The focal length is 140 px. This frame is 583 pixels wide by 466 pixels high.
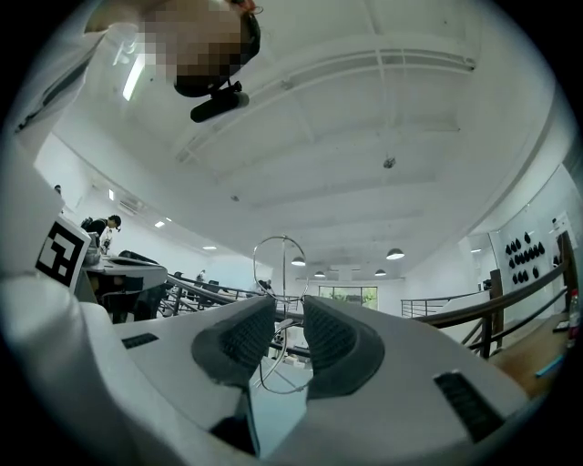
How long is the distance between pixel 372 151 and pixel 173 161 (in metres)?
4.141

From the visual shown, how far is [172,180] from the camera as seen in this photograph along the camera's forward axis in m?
2.409

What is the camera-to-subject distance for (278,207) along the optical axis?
162.45 inches

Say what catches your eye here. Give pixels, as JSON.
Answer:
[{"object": "thin wire glasses", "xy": [283, 265]}]

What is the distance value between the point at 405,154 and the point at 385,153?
42.5 cm

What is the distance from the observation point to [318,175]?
2894 millimetres

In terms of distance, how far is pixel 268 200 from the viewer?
153.53 inches

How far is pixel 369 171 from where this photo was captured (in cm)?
255.2

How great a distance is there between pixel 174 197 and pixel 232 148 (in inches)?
67.03

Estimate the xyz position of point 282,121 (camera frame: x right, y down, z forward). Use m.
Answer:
(-0.147, -1.795, 1.935)

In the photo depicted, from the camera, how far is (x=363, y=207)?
11.570 ft

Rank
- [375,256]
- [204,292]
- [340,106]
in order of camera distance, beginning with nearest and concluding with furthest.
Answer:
[204,292] → [340,106] → [375,256]

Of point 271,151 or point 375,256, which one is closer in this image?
point 271,151

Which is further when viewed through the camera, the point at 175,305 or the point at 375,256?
the point at 375,256

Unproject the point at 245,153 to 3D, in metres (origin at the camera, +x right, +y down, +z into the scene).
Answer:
(-0.953, -1.580, 2.555)

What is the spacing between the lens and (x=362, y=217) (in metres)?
3.908

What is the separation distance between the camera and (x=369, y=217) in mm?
3853

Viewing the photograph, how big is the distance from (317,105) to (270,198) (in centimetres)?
260.7
